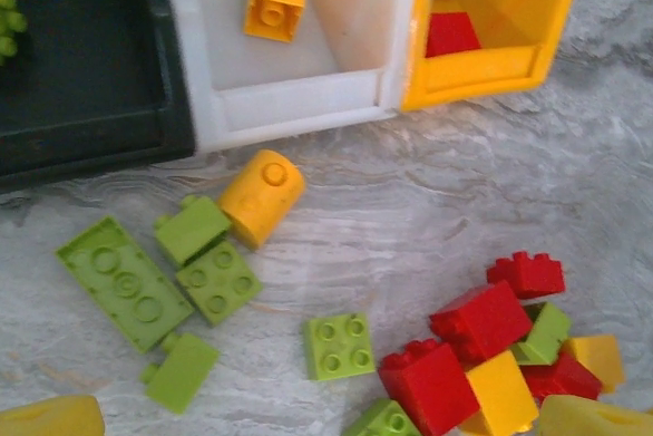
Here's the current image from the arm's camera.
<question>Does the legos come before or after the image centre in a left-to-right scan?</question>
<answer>after</answer>
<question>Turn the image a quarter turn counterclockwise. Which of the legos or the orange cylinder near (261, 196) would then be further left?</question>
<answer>the orange cylinder</answer>
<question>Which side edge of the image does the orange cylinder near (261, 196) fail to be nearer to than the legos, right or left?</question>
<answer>right</answer>
